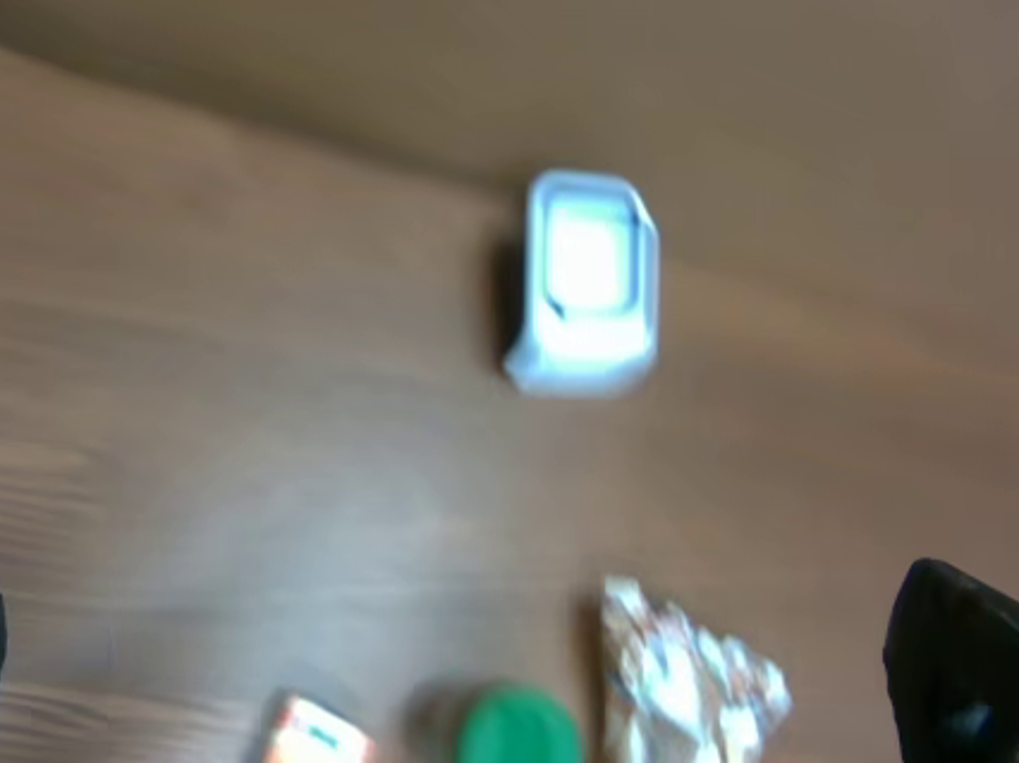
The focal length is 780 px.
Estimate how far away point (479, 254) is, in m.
0.582
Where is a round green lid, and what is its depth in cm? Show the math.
Location: (517, 728)
Edge pixels: (462, 724), (575, 724)
Apparent span = 575 - 462 = 113 px
Real span ≈ 5.9 cm
Distance = focal length * real span / apparent span = 780 * 5.9 / 113 = 40.7 cm
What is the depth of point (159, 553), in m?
0.439
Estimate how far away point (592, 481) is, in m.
0.544
